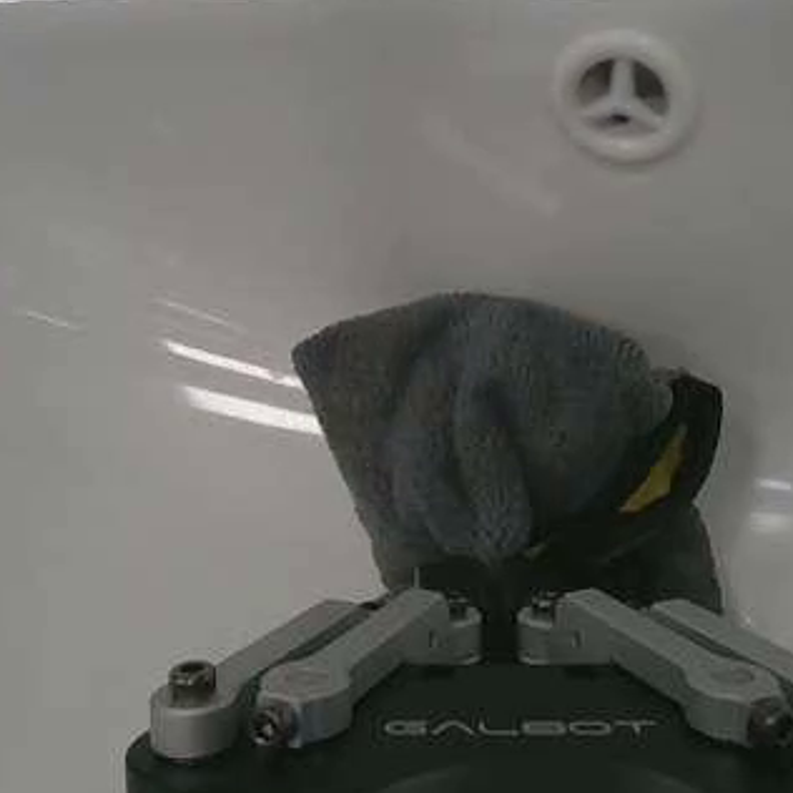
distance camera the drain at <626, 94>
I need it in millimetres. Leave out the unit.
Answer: 189
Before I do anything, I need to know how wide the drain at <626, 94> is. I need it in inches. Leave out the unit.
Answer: 1.1
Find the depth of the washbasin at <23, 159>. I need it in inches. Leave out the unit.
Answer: 10.1
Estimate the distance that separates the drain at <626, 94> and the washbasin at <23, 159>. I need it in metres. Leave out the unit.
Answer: 0.160
